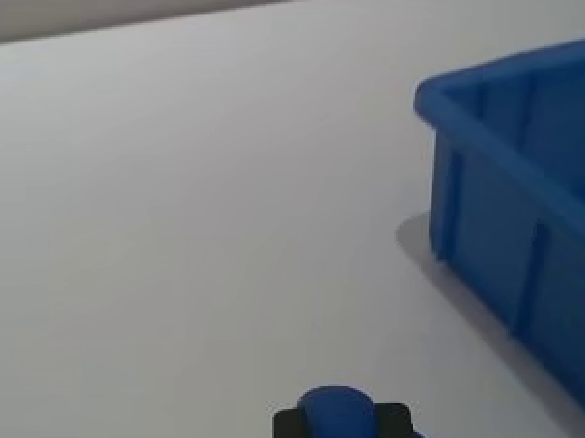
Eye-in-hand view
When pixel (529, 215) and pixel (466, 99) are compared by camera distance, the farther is pixel (466, 99).
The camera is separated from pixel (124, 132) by 14.5 inches.
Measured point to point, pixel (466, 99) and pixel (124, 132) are 6.9 inches apart.
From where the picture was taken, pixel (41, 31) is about 18.2 inches away.
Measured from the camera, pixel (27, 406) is 9.4 inches away.
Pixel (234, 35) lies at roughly 18.3 inches from the camera.
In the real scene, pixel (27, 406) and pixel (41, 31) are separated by 11.4 inches, point to point.
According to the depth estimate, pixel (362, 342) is 10.6 inches from the camera.
